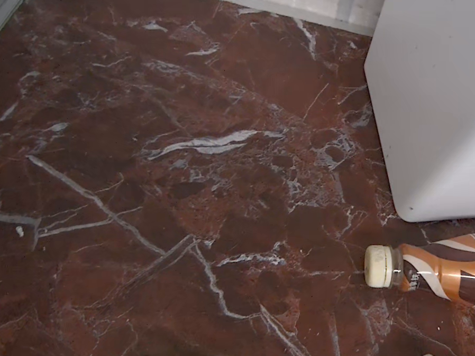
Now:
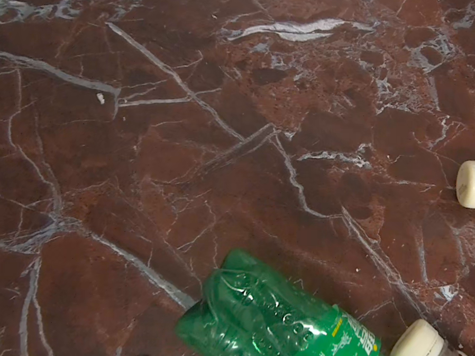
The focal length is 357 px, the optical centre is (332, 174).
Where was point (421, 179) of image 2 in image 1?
[332, 267]
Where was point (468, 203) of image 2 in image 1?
[372, 284]
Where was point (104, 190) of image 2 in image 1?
[22, 324]
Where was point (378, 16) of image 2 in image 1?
[287, 123]
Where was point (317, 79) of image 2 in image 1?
[233, 187]
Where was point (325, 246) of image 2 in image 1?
[246, 347]
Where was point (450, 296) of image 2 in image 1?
out of view
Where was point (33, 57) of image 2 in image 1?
out of view
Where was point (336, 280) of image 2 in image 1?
out of view
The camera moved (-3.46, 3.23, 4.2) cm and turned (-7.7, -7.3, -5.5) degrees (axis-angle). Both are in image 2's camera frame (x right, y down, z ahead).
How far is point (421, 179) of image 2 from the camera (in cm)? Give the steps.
Match in image 1: (332, 267)
Lens distortion: small, but non-square pixels can throw off triangulation
Depth by eye ≈ 27.5 cm
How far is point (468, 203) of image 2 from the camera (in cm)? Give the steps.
Match in image 1: (372, 284)
Lens distortion: small, but non-square pixels can throw off triangulation
Depth by eye ≈ 25.4 cm
